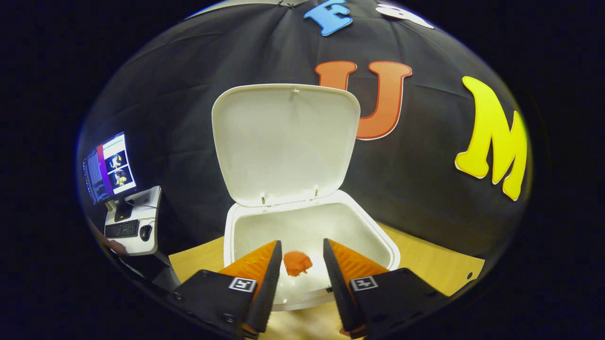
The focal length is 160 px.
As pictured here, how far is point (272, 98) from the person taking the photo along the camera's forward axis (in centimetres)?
14.3

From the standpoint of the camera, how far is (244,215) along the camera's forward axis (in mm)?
212

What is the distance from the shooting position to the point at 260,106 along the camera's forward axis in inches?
5.69

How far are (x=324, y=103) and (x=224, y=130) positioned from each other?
123 millimetres

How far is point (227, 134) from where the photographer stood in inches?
5.98

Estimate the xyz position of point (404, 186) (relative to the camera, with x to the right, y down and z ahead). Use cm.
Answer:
(28.7, 3.8, 36.1)

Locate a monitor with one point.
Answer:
[111, 167]

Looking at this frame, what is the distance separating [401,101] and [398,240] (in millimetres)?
493

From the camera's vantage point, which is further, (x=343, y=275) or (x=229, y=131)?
(x=229, y=131)

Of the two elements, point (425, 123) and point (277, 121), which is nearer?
point (277, 121)

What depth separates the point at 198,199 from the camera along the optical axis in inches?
29.41

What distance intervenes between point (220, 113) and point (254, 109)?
0.129 feet

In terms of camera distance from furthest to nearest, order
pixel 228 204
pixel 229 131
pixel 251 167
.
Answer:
pixel 228 204 → pixel 251 167 → pixel 229 131

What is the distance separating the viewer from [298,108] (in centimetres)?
16.0

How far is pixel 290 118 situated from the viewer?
165mm

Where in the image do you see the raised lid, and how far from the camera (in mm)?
(285, 142), 183 mm

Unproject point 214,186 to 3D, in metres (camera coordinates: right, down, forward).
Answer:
(-0.491, 0.073, 0.729)

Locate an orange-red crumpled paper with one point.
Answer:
(298, 263)

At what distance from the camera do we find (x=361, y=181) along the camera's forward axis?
0.466m

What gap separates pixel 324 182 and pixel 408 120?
29.5 centimetres
